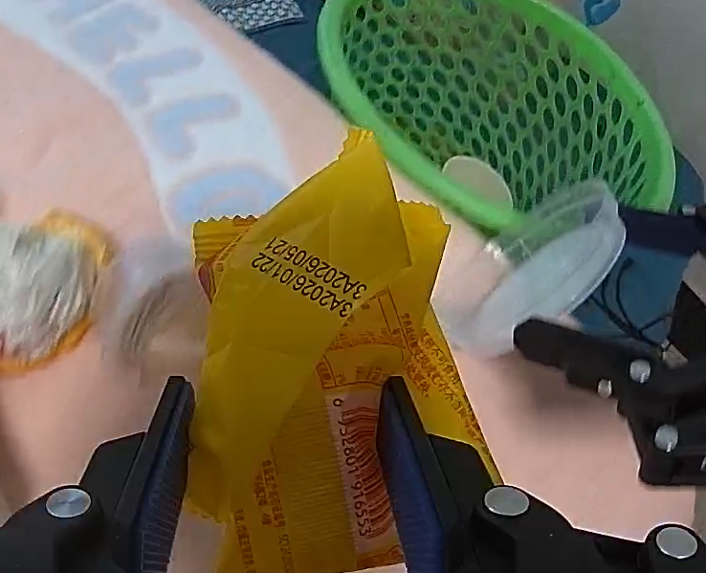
Operator: is the camera less than 10 inches away from point column 269, row 371
Return a boolean.
Robot: True
Operator: Is point column 598, row 162 set back farther from the camera than point column 228, row 341? Return a boolean.
Robot: True
Operator: Estimate the true distance between point column 227, row 451 and point column 58, row 370. A rough figure will do.
Robot: Roughly 6 inches.
Operator: does point column 461, row 243 sit closer to the lens than point column 58, row 370 does
Return a boolean.
Robot: False
Operator: Distance between point column 430, row 509 and point column 228, row 341 please
A rough figure will do.
Robot: Roughly 2 inches.
Operator: Would you say point column 430, row 509 or point column 227, row 451 is farther from the camera?
Robot: Point column 227, row 451.
